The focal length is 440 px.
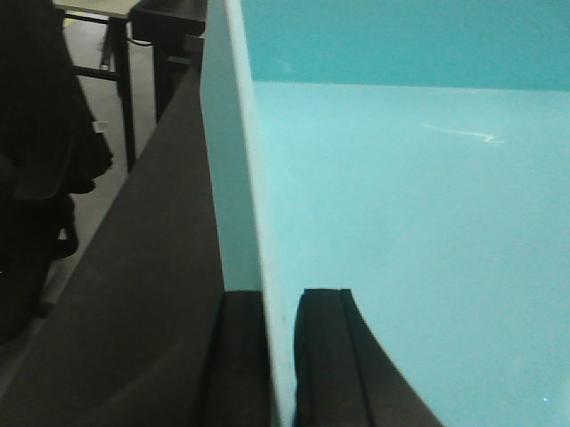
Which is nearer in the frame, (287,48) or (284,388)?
(284,388)

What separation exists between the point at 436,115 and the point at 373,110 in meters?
0.038

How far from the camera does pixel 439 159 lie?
242 millimetres

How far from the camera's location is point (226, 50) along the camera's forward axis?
15.4cm

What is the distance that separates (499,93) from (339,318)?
0.239 metres

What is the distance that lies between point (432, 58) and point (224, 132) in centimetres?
14.1

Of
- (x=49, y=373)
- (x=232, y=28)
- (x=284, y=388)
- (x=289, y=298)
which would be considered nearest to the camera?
(x=284, y=388)

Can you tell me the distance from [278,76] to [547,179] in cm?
16.4

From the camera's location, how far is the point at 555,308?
0.232 meters

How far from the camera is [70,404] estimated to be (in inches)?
15.78

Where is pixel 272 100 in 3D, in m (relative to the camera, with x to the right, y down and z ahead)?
(-0.002, -0.051, 0.239)

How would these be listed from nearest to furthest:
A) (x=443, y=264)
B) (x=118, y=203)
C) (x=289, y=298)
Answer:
(x=289, y=298) → (x=443, y=264) → (x=118, y=203)

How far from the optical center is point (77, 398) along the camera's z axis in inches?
15.94

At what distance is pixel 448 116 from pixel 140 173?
528 millimetres

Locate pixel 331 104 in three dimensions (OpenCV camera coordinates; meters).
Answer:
(0.031, -0.050, 0.242)

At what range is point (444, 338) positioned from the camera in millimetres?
207

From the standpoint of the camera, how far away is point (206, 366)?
7.6 cm

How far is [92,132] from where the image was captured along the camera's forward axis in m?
1.181

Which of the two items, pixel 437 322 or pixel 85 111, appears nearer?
pixel 437 322

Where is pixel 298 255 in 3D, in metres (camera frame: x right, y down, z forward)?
(0.011, 0.029, 0.210)

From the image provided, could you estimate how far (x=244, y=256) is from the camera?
14.0cm

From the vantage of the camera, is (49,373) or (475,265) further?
(49,373)

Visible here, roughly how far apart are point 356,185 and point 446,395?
104mm
